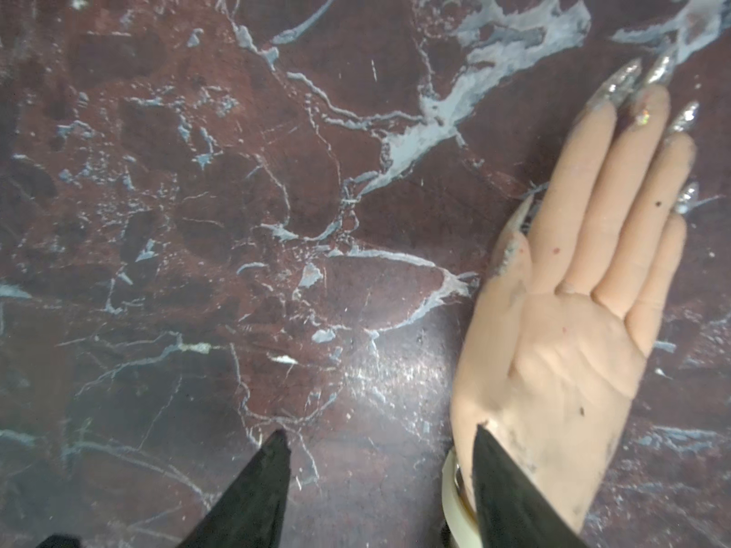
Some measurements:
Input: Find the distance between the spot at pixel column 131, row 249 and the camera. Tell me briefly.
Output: Roughly 177 mm.
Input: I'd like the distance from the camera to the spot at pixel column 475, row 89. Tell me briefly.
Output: Looks like 130 mm.
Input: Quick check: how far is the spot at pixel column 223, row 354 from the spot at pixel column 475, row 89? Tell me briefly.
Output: They're about 183 mm apart.
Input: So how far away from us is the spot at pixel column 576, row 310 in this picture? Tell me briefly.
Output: It's 117 mm away.
